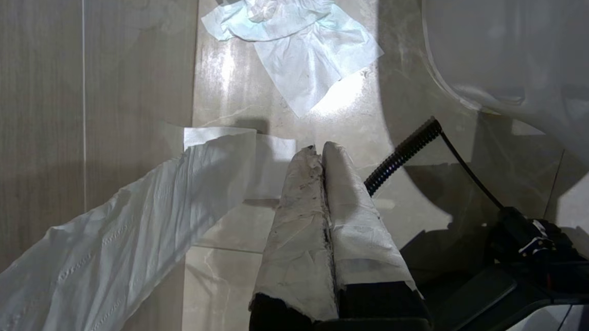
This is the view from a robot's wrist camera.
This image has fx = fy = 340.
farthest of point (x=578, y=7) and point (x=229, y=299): Point (x=229, y=299)
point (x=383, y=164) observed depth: 569 millimeters
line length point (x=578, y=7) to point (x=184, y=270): 627 millimeters
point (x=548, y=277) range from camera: 349 millimeters
